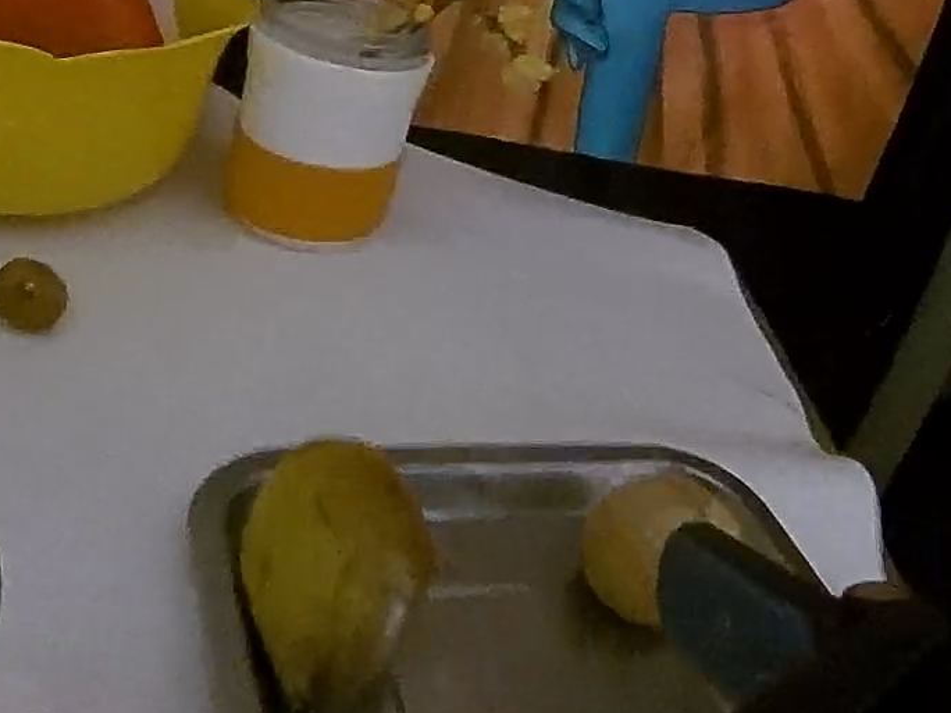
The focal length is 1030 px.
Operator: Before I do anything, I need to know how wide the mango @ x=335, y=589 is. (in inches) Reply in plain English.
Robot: The width across the mango @ x=335, y=589 works out to 2.1 inches.
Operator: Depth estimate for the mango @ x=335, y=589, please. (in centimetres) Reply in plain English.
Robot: In this image, the depth of the mango @ x=335, y=589 is roughly 25.4 centimetres.
